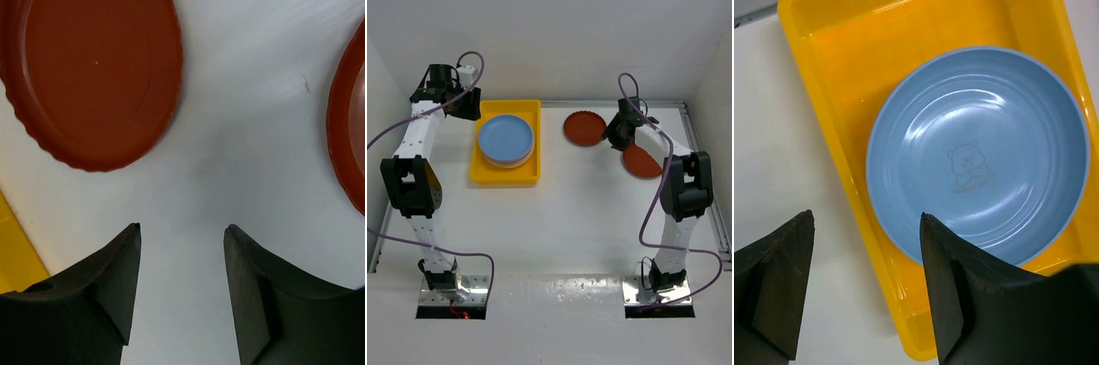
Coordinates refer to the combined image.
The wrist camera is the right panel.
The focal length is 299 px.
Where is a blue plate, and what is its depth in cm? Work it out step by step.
Pixel: (978, 153)
Endpoints: (868, 153), (1088, 158)
Size in the image = sqrt((1088 - 868)^2 + (158 - 153)^2) = 220 px
Physical size: about 19.8 cm
Depth = focal length * physical size / size in the image = 299 * 19.8 / 220 = 26.9 cm
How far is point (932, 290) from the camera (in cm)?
11.6
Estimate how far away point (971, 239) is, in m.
0.284
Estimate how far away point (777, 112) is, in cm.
32.8
